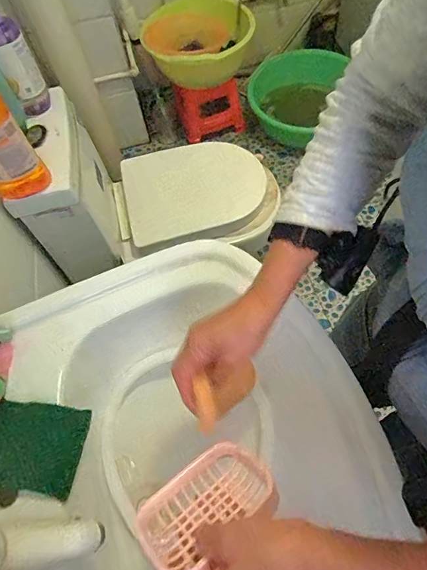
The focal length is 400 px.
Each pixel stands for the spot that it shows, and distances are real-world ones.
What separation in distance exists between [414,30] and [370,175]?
123 millimetres

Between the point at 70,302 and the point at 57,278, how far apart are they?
0.47 metres

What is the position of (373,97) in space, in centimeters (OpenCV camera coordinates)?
(14.0, -16.3, 32.9)

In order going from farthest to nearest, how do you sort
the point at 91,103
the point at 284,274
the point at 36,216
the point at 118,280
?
the point at 91,103 → the point at 36,216 → the point at 118,280 → the point at 284,274

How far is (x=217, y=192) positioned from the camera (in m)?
1.15

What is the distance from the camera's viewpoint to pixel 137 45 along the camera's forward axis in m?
1.76

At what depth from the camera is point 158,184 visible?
3.723ft

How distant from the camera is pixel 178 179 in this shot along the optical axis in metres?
1.17

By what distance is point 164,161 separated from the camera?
3.916ft

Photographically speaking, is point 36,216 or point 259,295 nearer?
point 259,295

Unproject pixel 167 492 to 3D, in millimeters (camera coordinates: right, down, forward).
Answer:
(-44, 198, 402)

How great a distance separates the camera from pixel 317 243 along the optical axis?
15.10 inches

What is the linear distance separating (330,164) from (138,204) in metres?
0.81

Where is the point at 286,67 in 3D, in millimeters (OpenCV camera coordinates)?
(360, -1065, 1842)

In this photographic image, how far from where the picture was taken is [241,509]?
1.250ft

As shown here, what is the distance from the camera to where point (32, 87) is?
84.0 cm

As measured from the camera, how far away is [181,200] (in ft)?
3.70

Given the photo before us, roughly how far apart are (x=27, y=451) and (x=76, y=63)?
155.1 centimetres

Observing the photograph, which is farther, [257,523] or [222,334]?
[222,334]

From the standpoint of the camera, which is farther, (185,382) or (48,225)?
(48,225)

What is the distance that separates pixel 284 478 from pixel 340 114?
387 mm

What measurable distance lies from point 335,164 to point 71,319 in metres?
0.37

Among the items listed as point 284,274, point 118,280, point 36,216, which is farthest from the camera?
point 36,216
